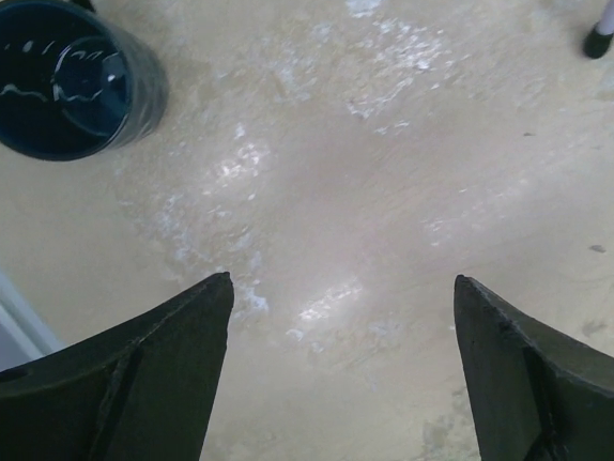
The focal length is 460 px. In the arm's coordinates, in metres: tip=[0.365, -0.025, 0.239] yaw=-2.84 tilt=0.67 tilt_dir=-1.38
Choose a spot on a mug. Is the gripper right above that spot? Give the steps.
Mug: pixel (62, 80)
Where the gripper would land: (330, 189)
Offset right in the picture ~ -0.185 m
Offset up in the picture ~ 0.079 m
Picture right, in the arm's axes = (cos(yaw), sin(yaw)) = (cos(-2.84), sin(-2.84)) = (-0.955, -0.297)
Picture up, in the arm's axes = (-sin(yaw), cos(yaw)) = (0.297, -0.955)
Move = offset right * picture right + offset up * picture up = -0.185 * (-0.955, -0.297) + 0.079 * (0.297, -0.955) = (0.200, -0.021) m
New position = tip + move = (0.365, -0.025) + (0.200, -0.021) = (0.565, -0.046) m
Length of the move = sqrt(0.200**2 + (-0.021)**2) = 0.201 m
Lined up (within 0.02 m)? 0.201 >= 0.02, so no
